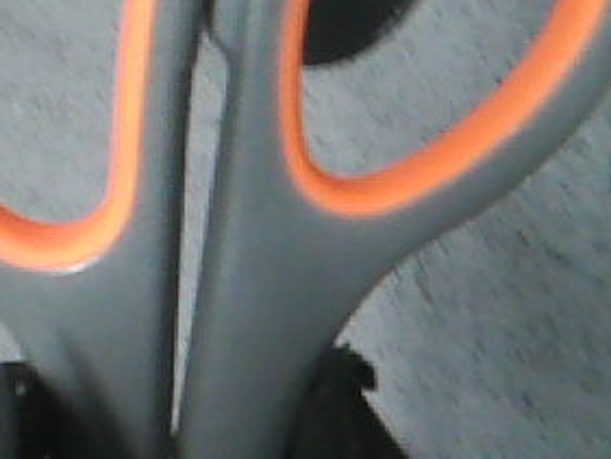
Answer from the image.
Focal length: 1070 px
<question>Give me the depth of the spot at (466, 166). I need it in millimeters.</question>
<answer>Its depth is about 108 mm.</answer>
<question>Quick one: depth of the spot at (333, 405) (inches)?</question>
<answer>I'd estimate 4.1 in.</answer>
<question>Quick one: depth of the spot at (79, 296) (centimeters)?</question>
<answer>About 10.8 cm.</answer>
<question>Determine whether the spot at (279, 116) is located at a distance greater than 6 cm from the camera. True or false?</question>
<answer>true</answer>
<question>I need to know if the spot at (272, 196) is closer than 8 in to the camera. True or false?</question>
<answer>true</answer>
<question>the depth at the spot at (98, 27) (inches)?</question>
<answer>I'd say 17.8 in.</answer>
